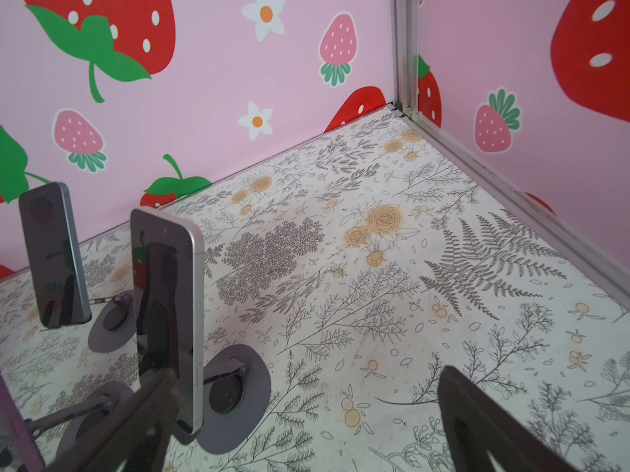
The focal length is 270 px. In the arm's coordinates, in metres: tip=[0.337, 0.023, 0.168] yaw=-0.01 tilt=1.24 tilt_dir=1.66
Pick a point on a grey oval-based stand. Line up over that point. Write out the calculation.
Grey oval-based stand: pixel (229, 428)
Going straight down, the gripper lands at: (365, 445)
Error right in the image ≈ -0.120 m
Error up in the image ≈ 0.017 m
Image right, in the arm's axes = (cos(yaw), sin(yaw)) = (cos(-0.01), sin(-0.01)) = (1.000, -0.010)
Image up, in the arm's axes = (-sin(yaw), cos(yaw)) = (0.010, 1.000)
Move = error right · image right + error up · image up = -0.120 · (1.000, -0.010) + 0.017 · (0.010, 1.000) = (-0.120, 0.018) m
Goal = tip + move = (0.337, 0.023) + (-0.120, 0.018) = (0.217, 0.041) m
Length of the move = √((-0.120)² + 0.018²) = 0.121 m
Lined up to begin with (within 0.02 m)? 0.121 ≥ 0.02, so no
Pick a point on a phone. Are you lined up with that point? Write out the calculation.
Phone: pixel (52, 245)
Going straight down, the gripper lands at: (365, 445)
Error right in the image ≈ -0.303 m
Error up in the image ≈ 0.167 m
Image right, in the arm's axes = (cos(yaw), sin(yaw)) = (cos(-0.01), sin(-0.01)) = (1.000, -0.010)
Image up, in the arm's axes = (-sin(yaw), cos(yaw)) = (0.010, 1.000)
Move = error right · image right + error up · image up = -0.303 · (1.000, -0.010) + 0.167 · (0.010, 1.000) = (-0.301, 0.170) m
Goal = tip + move = (0.337, 0.023) + (-0.301, 0.170) = (0.036, 0.193) m
Length of the move = √((-0.301)² + 0.170²) = 0.346 m
Lined up (within 0.02 m)? 0.346 ≥ 0.02, so no
